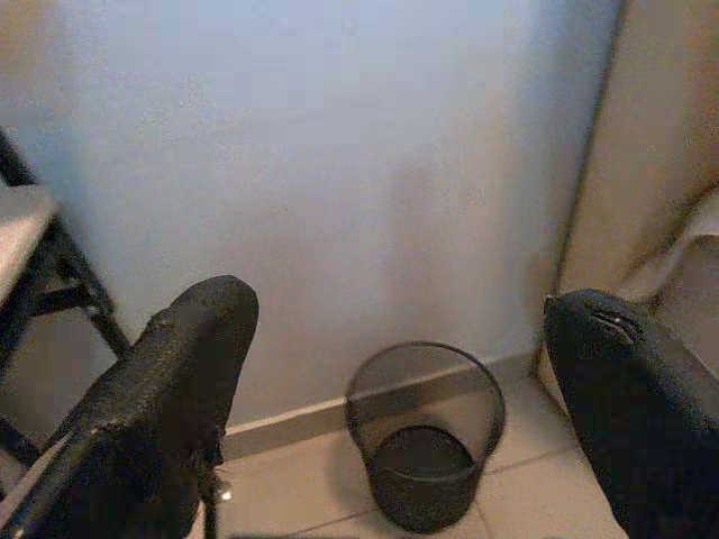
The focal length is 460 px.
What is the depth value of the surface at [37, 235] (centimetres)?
44.7 centimetres
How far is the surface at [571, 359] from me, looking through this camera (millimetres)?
89 millimetres
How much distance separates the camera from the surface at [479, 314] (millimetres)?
860 millimetres
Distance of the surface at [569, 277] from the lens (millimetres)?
833 millimetres
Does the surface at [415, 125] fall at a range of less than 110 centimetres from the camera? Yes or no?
yes
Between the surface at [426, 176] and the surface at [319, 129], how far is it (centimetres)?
17.2 centimetres
